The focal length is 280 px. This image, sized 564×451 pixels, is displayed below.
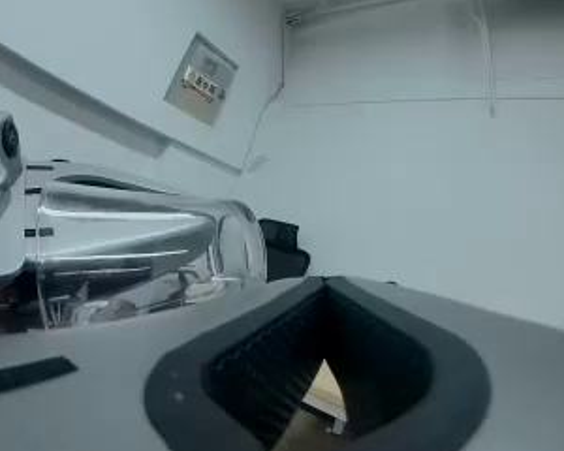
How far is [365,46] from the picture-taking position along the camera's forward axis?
6.154 feet

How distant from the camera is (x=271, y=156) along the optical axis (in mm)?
2279

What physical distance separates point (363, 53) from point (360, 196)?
116.1cm

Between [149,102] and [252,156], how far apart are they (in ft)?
3.04

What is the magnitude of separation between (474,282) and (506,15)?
1786mm

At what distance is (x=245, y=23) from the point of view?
192.0 cm

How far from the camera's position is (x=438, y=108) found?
4.955 ft

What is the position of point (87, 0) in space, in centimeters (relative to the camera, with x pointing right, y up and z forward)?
(-115.2, 114.7, 112.2)

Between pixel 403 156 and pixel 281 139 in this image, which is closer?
pixel 403 156

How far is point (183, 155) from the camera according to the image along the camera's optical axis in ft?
6.28

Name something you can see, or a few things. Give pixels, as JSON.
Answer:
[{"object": "cup", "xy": [138, 250]}]

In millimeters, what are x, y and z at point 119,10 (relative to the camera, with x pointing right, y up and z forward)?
(-1020, 1184, 1266)

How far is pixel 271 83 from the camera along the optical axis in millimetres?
2269

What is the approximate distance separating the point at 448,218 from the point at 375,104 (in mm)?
935

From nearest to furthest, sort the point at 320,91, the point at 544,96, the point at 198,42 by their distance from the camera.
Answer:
the point at 544,96 → the point at 198,42 → the point at 320,91

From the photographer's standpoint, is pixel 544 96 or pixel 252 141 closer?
pixel 544 96

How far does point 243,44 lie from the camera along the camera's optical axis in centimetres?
197.0

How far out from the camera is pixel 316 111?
2075mm
